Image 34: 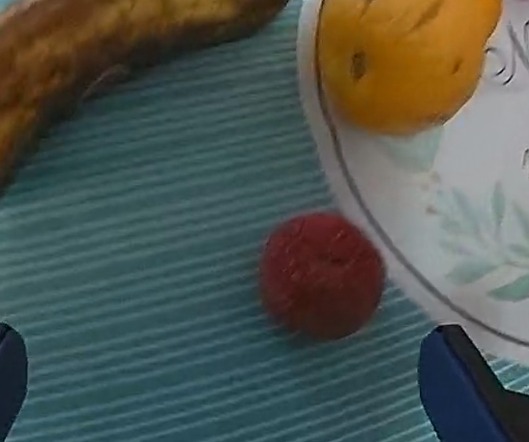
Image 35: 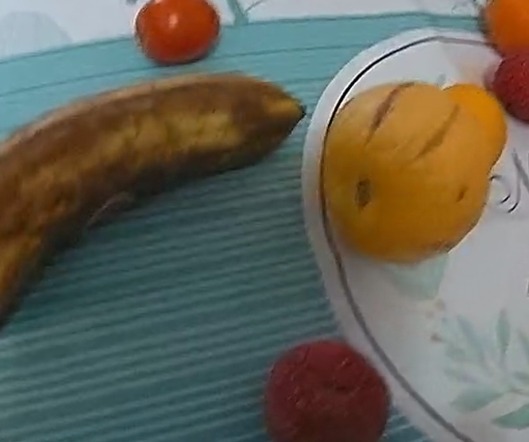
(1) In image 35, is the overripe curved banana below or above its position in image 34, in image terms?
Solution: below
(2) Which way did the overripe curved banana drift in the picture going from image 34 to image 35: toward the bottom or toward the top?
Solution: toward the bottom
